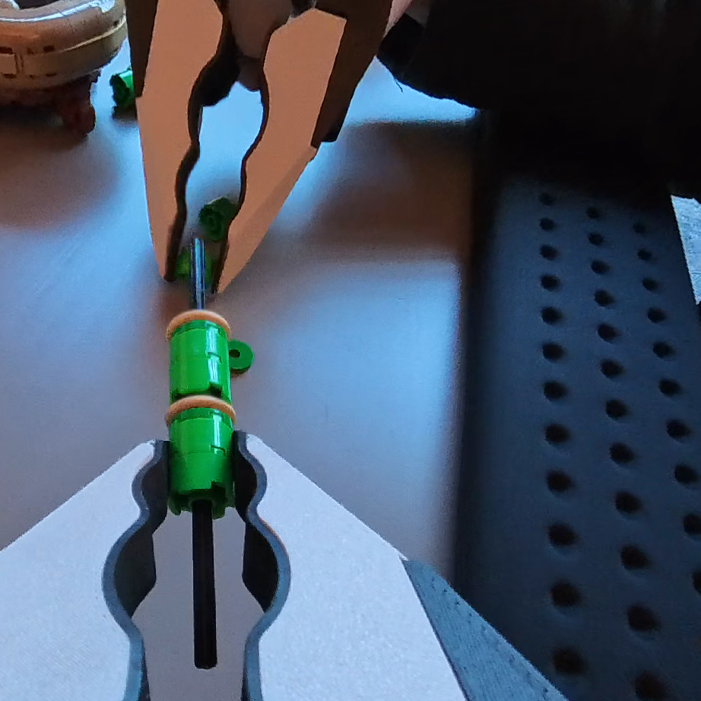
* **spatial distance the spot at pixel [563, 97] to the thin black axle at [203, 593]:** 327mm.
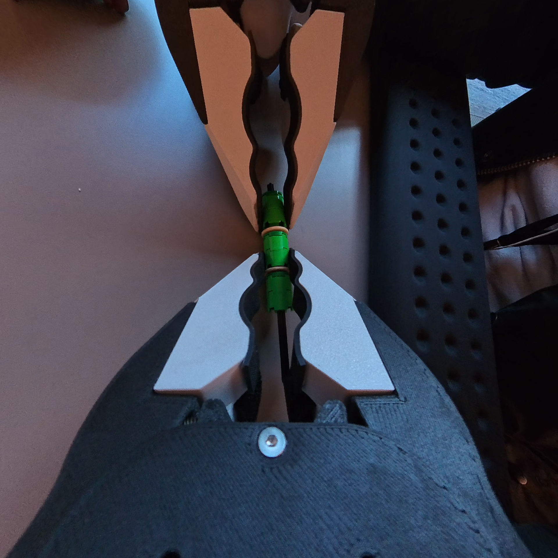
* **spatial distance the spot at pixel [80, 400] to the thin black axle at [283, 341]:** 106mm.
